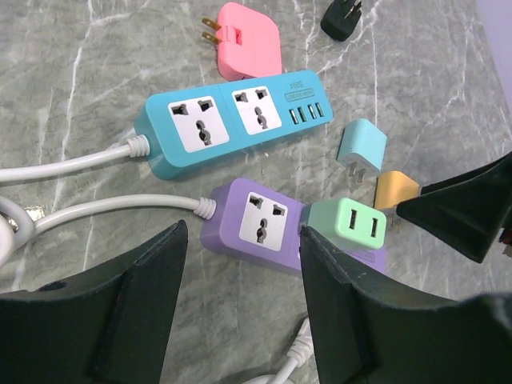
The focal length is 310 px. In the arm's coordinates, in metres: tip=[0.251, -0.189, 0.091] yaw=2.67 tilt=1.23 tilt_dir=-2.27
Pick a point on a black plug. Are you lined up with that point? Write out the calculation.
Black plug: at (342, 16)
Spot straight below the gripper: (184, 247)
Offset right in the image ≈ 0.138 m
Offset up in the image ≈ 0.246 m
Image right, in the arm's axes = (cos(yaw), sin(yaw)) = (cos(2.67), sin(2.67)) = (-0.891, 0.454)
Image up, in the arm's axes = (-sin(yaw), cos(yaw)) = (-0.454, -0.891)
Move = offset right * image right + offset up * image up = 0.138 * (-0.891, 0.454) + 0.246 * (-0.454, -0.891) = (-0.235, -0.157) m
Goal = tip + move = (0.251, -0.189) + (-0.235, -0.157) = (0.016, -0.346) m
Length of the move = sqrt((-0.235)^2 + (-0.157)^2) = 0.283 m
Lined up (within 0.02 m)? 0.283 >= 0.02, so no
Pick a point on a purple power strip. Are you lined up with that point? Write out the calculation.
Purple power strip: at (221, 232)
Spot straight below the gripper: (184, 247)
Offset right in the image ≈ 0.012 m
Offset up in the image ≈ 0.006 m
Image right, in the arm's axes = (cos(yaw), sin(yaw)) = (cos(2.67), sin(2.67)) = (-0.891, 0.454)
Image up, in the arm's axes = (-sin(yaw), cos(yaw)) = (-0.454, -0.891)
Move = offset right * image right + offset up * image up = 0.012 * (-0.891, 0.454) + 0.006 * (-0.454, -0.891) = (-0.013, 0.000) m
Goal = tip + move = (0.251, -0.189) + (-0.013, 0.000) = (0.238, -0.189) m
Length of the move = sqrt((-0.013)^2 + 0.000^2) = 0.013 m
Lined up (within 0.02 m)? 0.013 < 0.02, so yes
